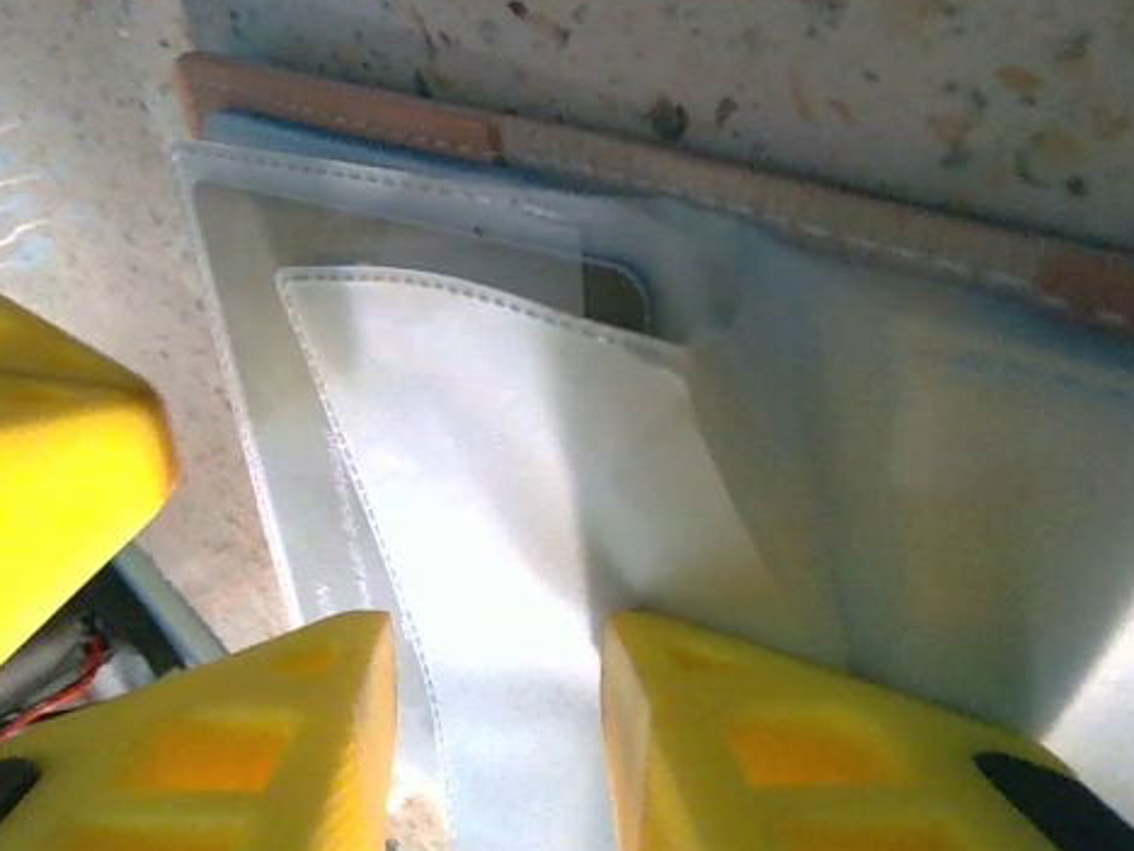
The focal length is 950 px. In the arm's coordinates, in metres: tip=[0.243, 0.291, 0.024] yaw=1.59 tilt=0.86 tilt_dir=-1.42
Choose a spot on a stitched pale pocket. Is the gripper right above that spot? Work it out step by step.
Stitched pale pocket: pixel (507, 444)
Going straight down, the gripper lands at: (549, 621)
Gap right in the image ≈ -0.006 m
Gap up in the image ≈ 0.020 m
Image right, in the arm's axes = (cos(yaw), sin(yaw)) = (cos(1.59), sin(1.59)) = (-0.019, 1.000)
Image up, in the arm's axes = (-sin(yaw), cos(yaw)) = (-1.000, -0.019)
Move = gap right × image right + gap up × image up = -0.006 × (-0.019, 1.000) + 0.020 × (-1.000, -0.019) = (-0.020, -0.006) m
Target = tip + move = (0.243, 0.291) + (-0.020, -0.006) = (0.223, 0.285) m
Distance to move = √((-0.020)² + (-0.006)²) = 0.021 m
Lined up (within 0.02 m)? 0.021 ≥ 0.02, so no
